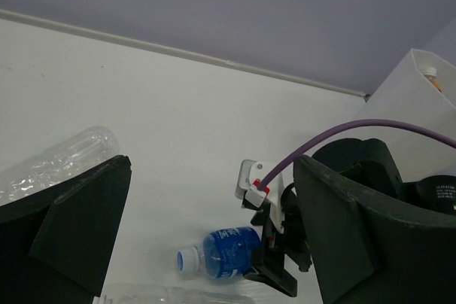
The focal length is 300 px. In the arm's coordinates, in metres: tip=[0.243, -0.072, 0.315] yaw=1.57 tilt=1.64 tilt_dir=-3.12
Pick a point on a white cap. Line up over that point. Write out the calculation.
White cap: pixel (188, 256)
Spot straight below the gripper: (122, 299)
Offset right in the picture ≈ 0.078 m
Offset up in the picture ≈ 0.059 m
Picture right, in the arm's axes = (cos(yaw), sin(yaw)) = (cos(1.57), sin(1.57)) = (0.001, 1.000)
Picture up, in the arm's axes = (-sin(yaw), cos(yaw)) = (-1.000, 0.001)
Move = offset right * picture right + offset up * picture up = 0.078 * (0.001, 1.000) + 0.059 * (-1.000, 0.001) = (-0.059, 0.078) m
Target = tip + move = (0.243, -0.072) + (-0.059, 0.078) = (0.184, 0.006) m
Distance to move = sqrt((-0.059)^2 + 0.078^2) = 0.098 m
Lined up to begin with (within 0.02 m)? 0.098 >= 0.02, so no
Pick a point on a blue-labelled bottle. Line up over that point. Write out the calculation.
Blue-labelled bottle: pixel (223, 255)
Spot straight below the gripper: (122, 299)
Offset right in the picture ≈ 0.115 m
Offset up in the picture ≈ 0.052 m
Picture right, in the arm's axes = (cos(yaw), sin(yaw)) = (cos(1.57), sin(1.57)) = (0.001, 1.000)
Picture up, in the arm's axes = (-sin(yaw), cos(yaw)) = (-1.000, 0.001)
Move = offset right * picture right + offset up * picture up = 0.115 * (0.001, 1.000) + 0.052 * (-1.000, 0.001) = (-0.052, 0.115) m
Target = tip + move = (0.243, -0.072) + (-0.052, 0.115) = (0.191, 0.043) m
Distance to move = sqrt((-0.052)^2 + 0.115^2) = 0.126 m
Lined up to begin with (within 0.02 m)? 0.126 >= 0.02, so no
